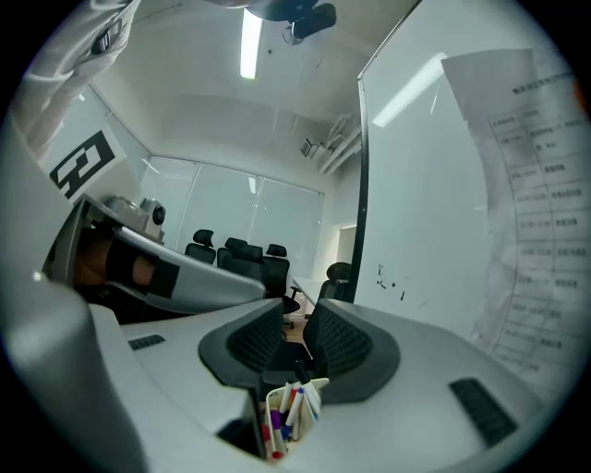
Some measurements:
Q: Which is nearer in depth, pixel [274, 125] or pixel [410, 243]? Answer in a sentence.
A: Pixel [410, 243] is closer to the camera.
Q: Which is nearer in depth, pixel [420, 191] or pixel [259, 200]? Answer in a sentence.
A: Pixel [420, 191] is closer to the camera.
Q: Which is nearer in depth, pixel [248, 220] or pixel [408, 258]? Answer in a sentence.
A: Pixel [408, 258] is closer to the camera.
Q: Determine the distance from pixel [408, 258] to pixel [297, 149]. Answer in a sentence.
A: I'd say 9.4 feet.
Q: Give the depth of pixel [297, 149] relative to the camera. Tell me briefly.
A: 8.0 feet.
